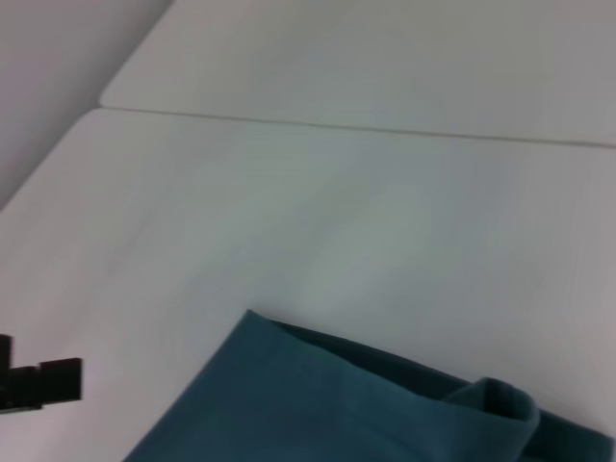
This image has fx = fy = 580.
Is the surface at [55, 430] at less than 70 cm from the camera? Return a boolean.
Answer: true
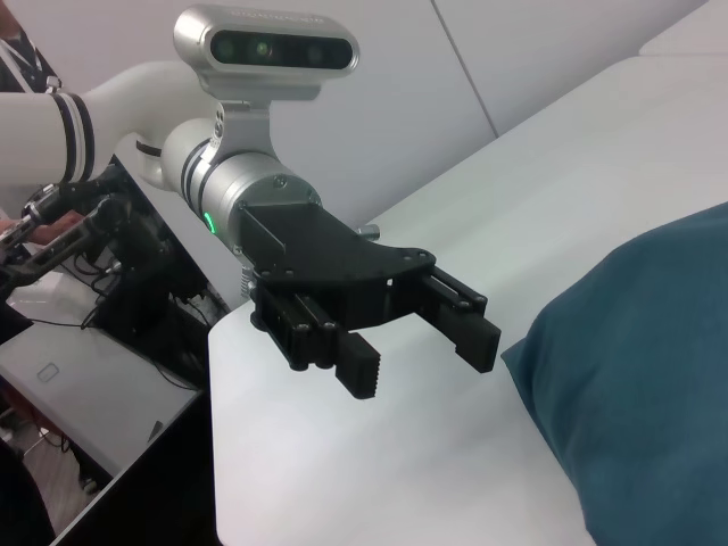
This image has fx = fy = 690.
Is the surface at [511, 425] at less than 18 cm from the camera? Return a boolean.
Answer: false
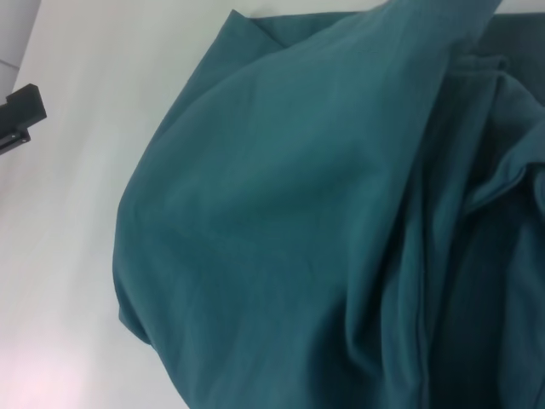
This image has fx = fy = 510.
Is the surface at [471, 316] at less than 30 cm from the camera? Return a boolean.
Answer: true
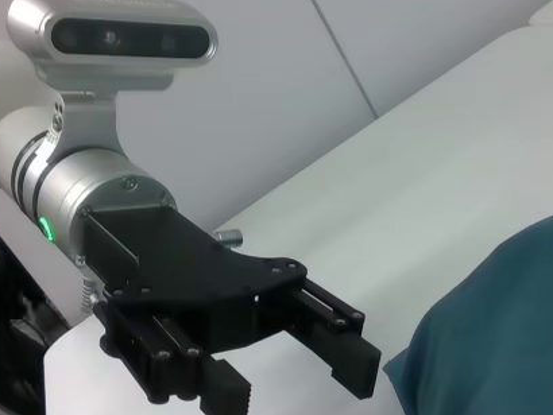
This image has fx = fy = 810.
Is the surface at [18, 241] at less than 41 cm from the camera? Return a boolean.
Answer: false
